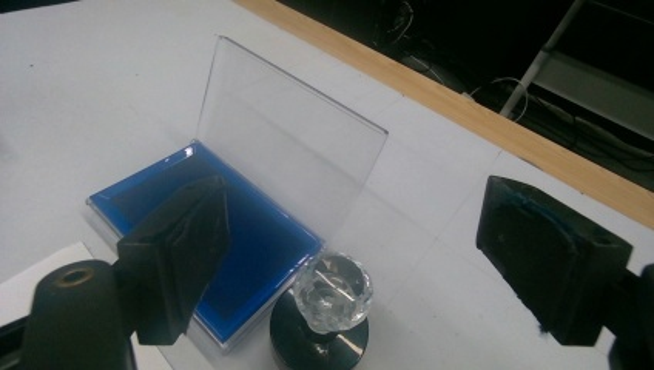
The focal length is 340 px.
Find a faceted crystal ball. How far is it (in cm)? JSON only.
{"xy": [332, 287], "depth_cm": 14.0}
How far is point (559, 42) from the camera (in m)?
1.301
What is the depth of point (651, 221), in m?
0.326
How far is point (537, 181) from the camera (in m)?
0.315
